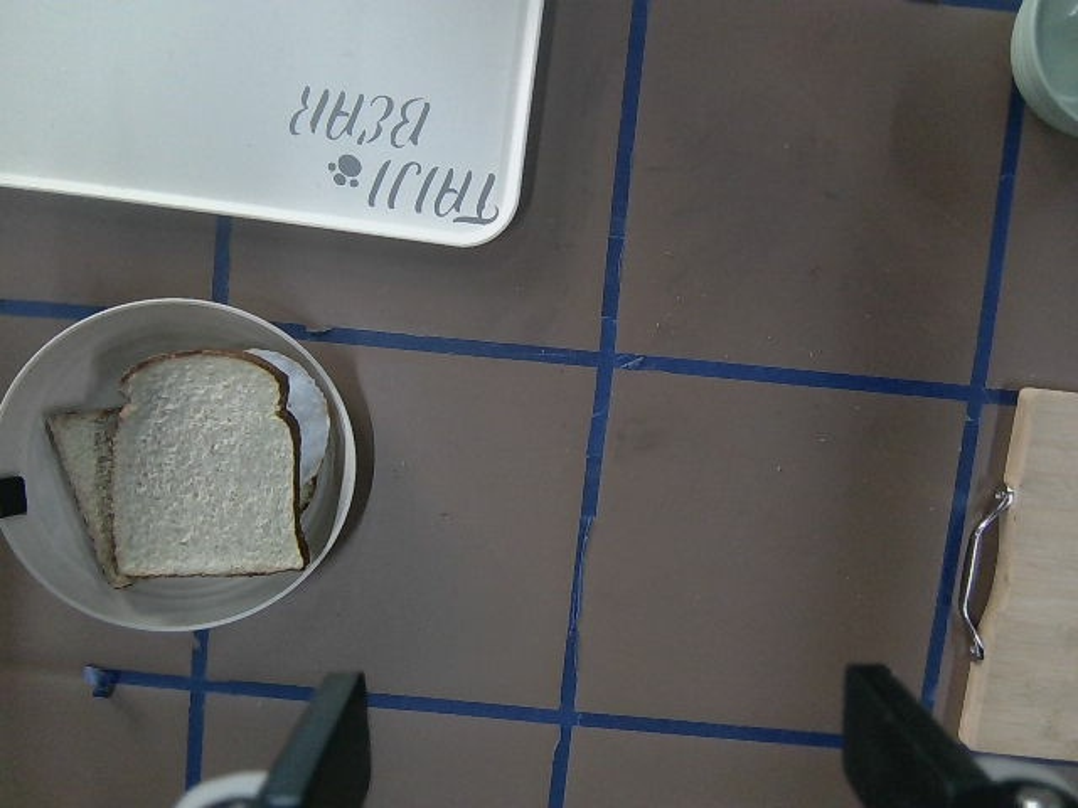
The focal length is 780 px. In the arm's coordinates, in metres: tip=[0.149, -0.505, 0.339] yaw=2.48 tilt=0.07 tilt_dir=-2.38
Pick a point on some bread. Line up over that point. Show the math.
Bread: at (208, 436)
Going straight down, the gripper lands at: (562, 477)
Error right in the picture ≈ -0.212 m
Error up in the picture ≈ 0.033 m
Picture right, in the arm's axes = (cos(yaw), sin(yaw)) = (cos(2.48), sin(2.48)) = (-0.789, 0.614)
Picture up, in the arm's axes = (-sin(yaw), cos(yaw)) = (-0.614, -0.789)
Move = error right * picture right + error up * picture up = -0.212 * (-0.789, 0.614) + 0.033 * (-0.614, -0.789) = (0.147, -0.156) m
Target = tip + move = (0.149, -0.505) + (0.147, -0.156) = (0.296, -0.661) m
Length of the move = sqrt(0.147^2 + (-0.156)^2) = 0.214 m
Lined up to begin with (within 0.02 m)? 0.214 >= 0.02, so no
